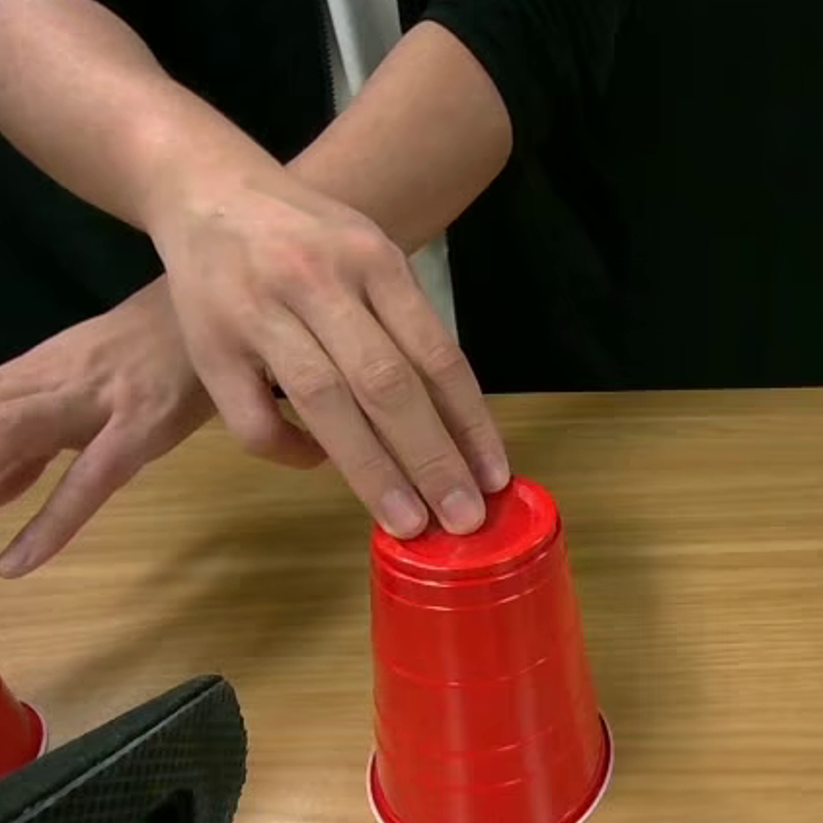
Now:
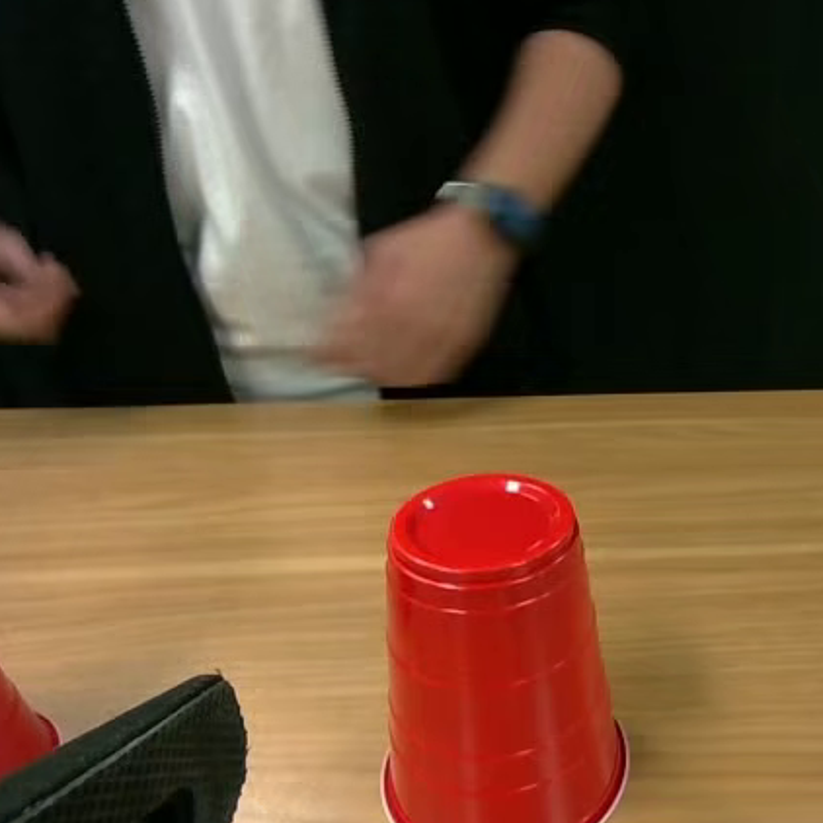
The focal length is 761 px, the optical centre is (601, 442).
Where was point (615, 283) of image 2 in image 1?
[615, 281]
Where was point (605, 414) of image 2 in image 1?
[604, 411]
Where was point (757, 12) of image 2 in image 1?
[758, 9]
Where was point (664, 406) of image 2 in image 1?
[663, 404]
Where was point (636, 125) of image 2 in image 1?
[636, 122]
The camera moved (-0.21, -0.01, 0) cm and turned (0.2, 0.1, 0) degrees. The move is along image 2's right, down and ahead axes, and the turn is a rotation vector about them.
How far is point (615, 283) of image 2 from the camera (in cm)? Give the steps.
Same point in image 1: (615, 281)
Lens distortion: small
Corrected for the turn = (615, 281) rotated by (-0.2, -0.1, 0) degrees = (614, 284)
Parallax in x = 614 - 615 = -1 px, too small to triangulate
Depth ≈ 82.2 cm
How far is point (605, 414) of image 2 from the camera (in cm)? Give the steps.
Same point in image 1: (604, 411)
Lens distortion: small
Corrected for the turn = (604, 411) rotated by (-0.2, -0.1, 0) degrees = (603, 414)
Parallax in x = 603 - 605 = -2 px, too small to triangulate
Depth ≈ 60.4 cm
